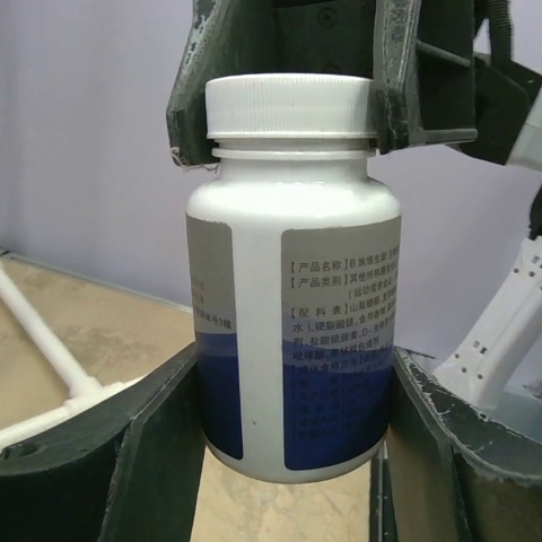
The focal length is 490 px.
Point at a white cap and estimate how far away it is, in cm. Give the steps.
Location: (307, 106)
Edge pixels: (207, 106), (368, 106)
Apparent size = 368 − 207 = 161 px
Actual size ≈ 3.4 cm
Depth = focal length × actual size / apparent size = 490 × 3.4 / 161 = 10.3 cm
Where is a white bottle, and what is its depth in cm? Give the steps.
Location: (290, 219)
Edge pixels: (293, 75), (293, 482)
Apparent size = 482 − 75 = 407 px
Actual size ≈ 8.7 cm
Depth = focal length × actual size / apparent size = 490 × 8.7 / 407 = 10.5 cm
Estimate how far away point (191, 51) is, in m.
0.113
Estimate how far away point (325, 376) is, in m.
0.105
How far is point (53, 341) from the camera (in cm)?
62.0
